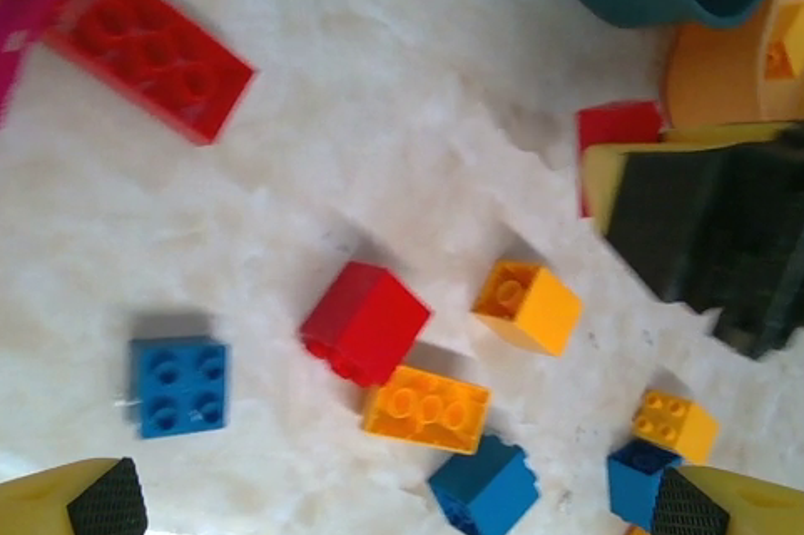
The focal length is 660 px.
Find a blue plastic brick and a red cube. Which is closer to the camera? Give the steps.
Blue plastic brick: pixel (483, 490), depth ≈ 30.4 cm
Red cube: pixel (365, 323), depth ≈ 25.8 cm
Compare the depths: 25.8 < 30.4
Closer to the camera: red cube
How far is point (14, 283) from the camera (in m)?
0.216
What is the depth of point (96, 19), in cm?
20.5
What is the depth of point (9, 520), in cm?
7.1
